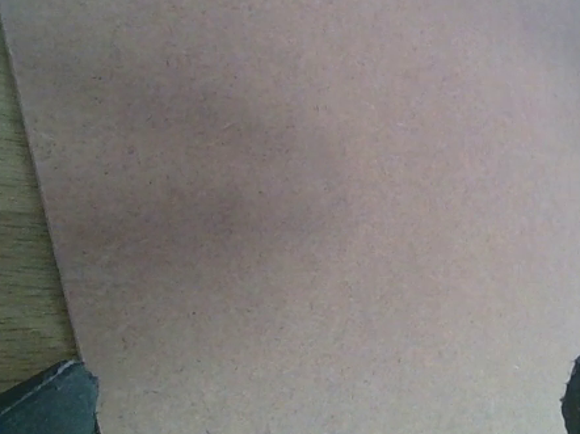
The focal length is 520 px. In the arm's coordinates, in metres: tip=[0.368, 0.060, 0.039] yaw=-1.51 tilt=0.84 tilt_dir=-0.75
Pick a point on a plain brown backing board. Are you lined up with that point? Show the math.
Plain brown backing board: at (340, 130)
Where the gripper would land if lowered vertically: (247, 366)
Gap right in the image ≈ 0.029 m
Gap up in the image ≈ 0.059 m
Image right, in the arm's axes = (cos(yaw), sin(yaw)) = (cos(-1.51), sin(-1.51)) = (0.061, -0.998)
Image up, in the arm's axes = (-sin(yaw), cos(yaw)) = (0.998, 0.061)
Move = gap right × image right + gap up × image up = 0.029 × (0.061, -0.998) + 0.059 × (0.998, 0.061) = (0.061, -0.025) m
New position = tip + move = (0.368, 0.060) + (0.061, -0.025) = (0.429, 0.035) m
Distance to move = √(0.061² + (-0.025)²) = 0.066 m
Lined up (within 0.02 m)? 0.066 ≥ 0.02, so no
